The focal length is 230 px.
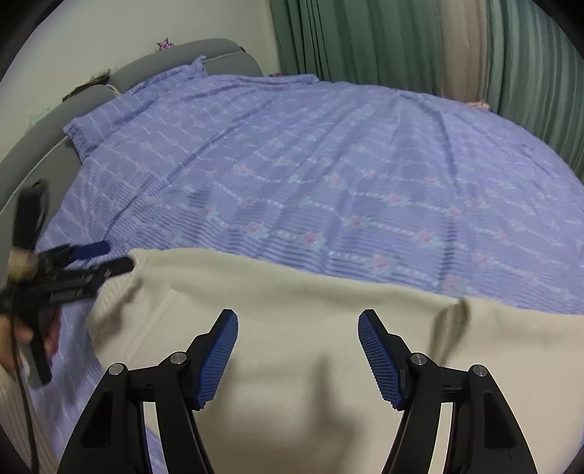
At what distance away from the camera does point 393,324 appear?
0.591 feet

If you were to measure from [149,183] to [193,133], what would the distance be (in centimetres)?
19.0

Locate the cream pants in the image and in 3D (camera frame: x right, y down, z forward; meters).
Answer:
[294,293], at (0.002, 0.053, 0.209)

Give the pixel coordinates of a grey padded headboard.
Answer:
(175, 59)

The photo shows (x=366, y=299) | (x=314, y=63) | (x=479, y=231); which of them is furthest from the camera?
(x=314, y=63)

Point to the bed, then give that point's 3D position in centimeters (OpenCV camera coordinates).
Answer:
(331, 163), at (6.3, -11.9, 35.3)

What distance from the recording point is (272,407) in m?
0.15

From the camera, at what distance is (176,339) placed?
0.606ft

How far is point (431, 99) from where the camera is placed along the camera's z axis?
2.285 feet

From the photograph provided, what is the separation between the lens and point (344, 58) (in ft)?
4.73

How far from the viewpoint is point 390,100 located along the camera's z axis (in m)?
0.65

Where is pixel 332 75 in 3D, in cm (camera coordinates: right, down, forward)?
(33.6, -138.5, 158.0)

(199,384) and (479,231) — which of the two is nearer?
(199,384)

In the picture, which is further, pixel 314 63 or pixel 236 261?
pixel 314 63

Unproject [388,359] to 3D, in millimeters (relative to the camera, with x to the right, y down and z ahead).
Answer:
(35, 45, 70)

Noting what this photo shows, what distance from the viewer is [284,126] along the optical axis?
1.670ft

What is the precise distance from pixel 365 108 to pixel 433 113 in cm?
22.3

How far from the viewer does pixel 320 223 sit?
0.899 ft

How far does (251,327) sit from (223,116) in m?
0.60

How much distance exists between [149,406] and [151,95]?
0.99 metres
